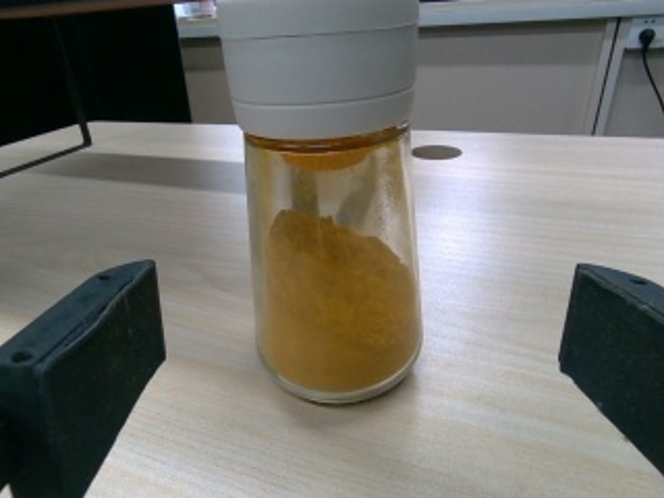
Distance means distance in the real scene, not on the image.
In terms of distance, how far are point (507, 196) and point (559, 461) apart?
216mm

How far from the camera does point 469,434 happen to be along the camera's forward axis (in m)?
0.154

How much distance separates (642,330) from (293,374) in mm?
111

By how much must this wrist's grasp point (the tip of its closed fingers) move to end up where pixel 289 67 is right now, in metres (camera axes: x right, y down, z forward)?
(-0.015, -0.053, -0.003)

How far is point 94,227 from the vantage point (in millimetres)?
303

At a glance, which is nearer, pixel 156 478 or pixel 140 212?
pixel 156 478

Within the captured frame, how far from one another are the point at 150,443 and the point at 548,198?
0.296m

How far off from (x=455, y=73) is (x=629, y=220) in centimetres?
119.9

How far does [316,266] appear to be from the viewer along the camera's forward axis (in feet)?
0.452

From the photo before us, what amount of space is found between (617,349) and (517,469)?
0.081 meters

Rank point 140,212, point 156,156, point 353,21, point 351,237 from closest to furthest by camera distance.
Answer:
point 353,21, point 351,237, point 140,212, point 156,156

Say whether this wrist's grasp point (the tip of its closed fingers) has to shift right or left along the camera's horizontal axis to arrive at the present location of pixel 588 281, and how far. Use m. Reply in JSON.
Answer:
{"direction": "right", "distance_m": 0.044}

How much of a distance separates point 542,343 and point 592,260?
0.290 ft

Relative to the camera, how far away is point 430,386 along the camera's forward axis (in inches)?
6.80

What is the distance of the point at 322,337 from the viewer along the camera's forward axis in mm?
149

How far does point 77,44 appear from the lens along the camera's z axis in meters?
1.069

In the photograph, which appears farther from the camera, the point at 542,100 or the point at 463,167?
the point at 542,100

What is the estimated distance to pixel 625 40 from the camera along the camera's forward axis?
47.32 inches

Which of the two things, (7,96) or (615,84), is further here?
(615,84)

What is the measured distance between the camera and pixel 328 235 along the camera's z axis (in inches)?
5.27

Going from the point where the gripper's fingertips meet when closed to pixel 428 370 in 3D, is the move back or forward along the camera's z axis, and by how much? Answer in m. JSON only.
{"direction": "forward", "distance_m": 0.067}

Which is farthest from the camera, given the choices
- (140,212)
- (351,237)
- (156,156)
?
(156,156)

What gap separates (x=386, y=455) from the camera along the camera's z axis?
147 millimetres

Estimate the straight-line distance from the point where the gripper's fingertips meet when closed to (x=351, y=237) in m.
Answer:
0.026

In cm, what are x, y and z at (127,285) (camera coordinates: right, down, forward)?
(-3.6, 0.6, 7.8)

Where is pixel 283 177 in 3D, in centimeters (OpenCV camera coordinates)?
(-1.4, -2.0, 12.8)

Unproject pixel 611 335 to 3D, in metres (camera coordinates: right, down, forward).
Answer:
(0.050, 0.016, 0.083)
